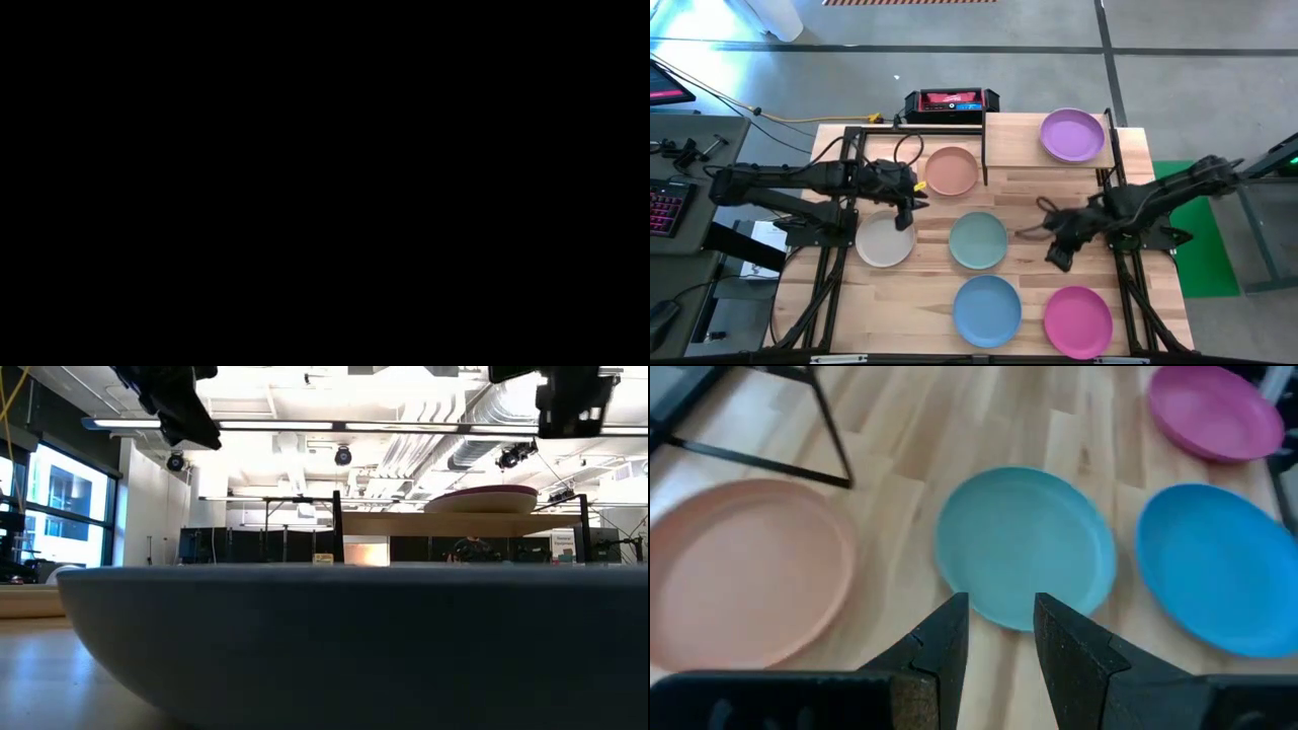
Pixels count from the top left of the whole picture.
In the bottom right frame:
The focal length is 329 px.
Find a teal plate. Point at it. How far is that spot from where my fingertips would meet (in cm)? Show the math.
Where the fingertips would meet: at (1006, 608), depth ≈ 11.0 cm
Teal plate: at (1025, 548), depth ≈ 34.9 cm
Forward = object depth − fingertip depth = 34.9 − 11.0 = 23.9 cm
Right of the fingertips ≈ 4.2 cm
Down from the fingertips ≈ -2.1 cm
Straight-line distance = √(forward² + right² + down²) = √(23.9² + 4.2² + (-2.1)²) = 24.4 cm
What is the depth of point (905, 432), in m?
0.402
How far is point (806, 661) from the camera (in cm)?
27.4
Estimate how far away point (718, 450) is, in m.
0.353
